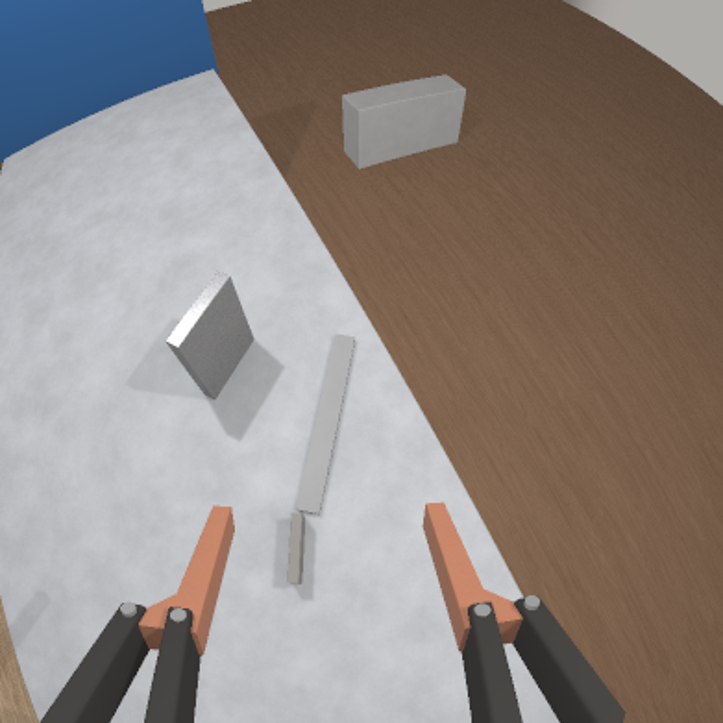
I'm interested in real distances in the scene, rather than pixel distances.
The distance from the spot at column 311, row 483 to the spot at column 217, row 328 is 221mm.
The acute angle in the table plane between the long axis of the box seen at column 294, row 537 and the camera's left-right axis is 90 deg.
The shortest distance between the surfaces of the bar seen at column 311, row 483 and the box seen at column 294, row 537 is 7mm.
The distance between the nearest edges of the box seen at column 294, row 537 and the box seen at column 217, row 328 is 194mm.
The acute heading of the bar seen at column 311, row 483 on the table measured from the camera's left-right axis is 81 deg.
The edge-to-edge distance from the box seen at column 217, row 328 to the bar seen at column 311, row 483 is 115mm.
